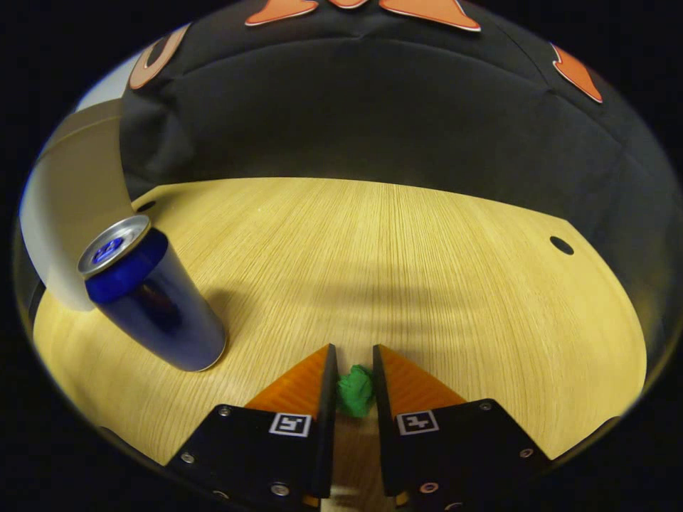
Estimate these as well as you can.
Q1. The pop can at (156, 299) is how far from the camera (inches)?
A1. 3.4 inches

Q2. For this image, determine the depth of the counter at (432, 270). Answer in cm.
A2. 21.7 centimeters

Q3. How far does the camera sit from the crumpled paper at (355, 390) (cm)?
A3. 11.0 centimeters

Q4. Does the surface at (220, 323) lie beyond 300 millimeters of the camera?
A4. nope

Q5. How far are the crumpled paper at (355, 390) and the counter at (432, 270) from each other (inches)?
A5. 6.1 inches

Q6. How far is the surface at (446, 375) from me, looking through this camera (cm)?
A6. 13.0 centimeters

